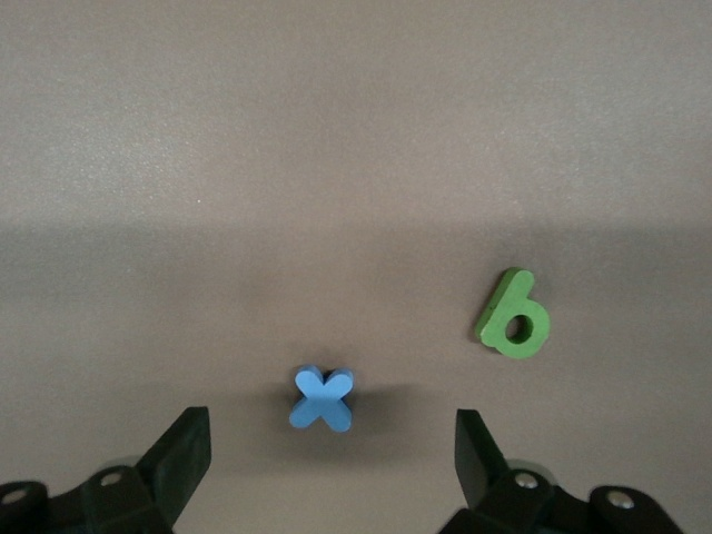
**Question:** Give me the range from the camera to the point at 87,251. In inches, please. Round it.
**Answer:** 6 in

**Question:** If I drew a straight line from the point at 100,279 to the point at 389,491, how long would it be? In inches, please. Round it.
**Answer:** 6 in

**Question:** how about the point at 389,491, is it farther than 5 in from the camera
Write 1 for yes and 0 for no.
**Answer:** 1

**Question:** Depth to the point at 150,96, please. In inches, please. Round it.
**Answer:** 6 in

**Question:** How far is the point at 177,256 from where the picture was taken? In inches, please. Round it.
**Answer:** 7 in

